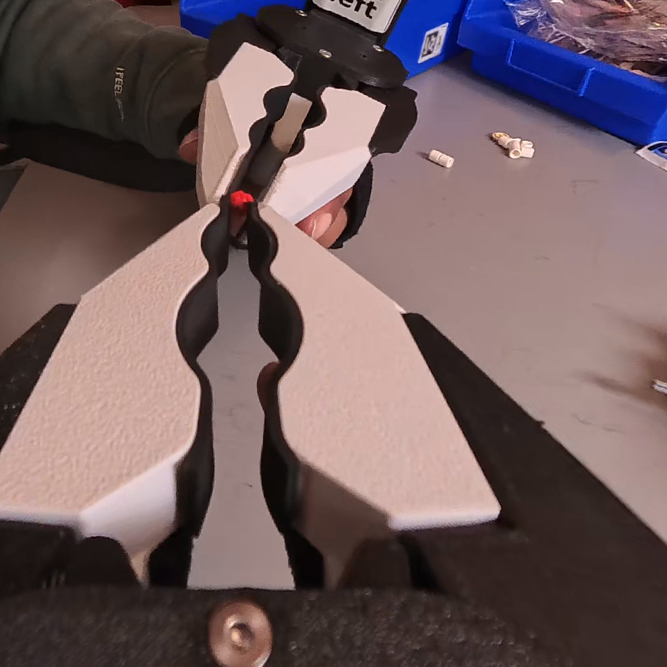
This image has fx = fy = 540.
The spot at pixel (x=326, y=415) is how far from the camera in inches? Digits only.

3.1

Give me the depth of the spot at pixel (x=139, y=624). [inches] Digits only.

2.1

Find the distance between the spot at pixel (x=458, y=370) and the camera. [inches] Digits only.

3.5

Say how far the spot at pixel (x=326, y=415) is from the spot at pixel (x=541, y=543). [inches] Digits only.

1.1

Is the spot at pixel (x=541, y=543) less than 4.1 inches from the camera?

yes

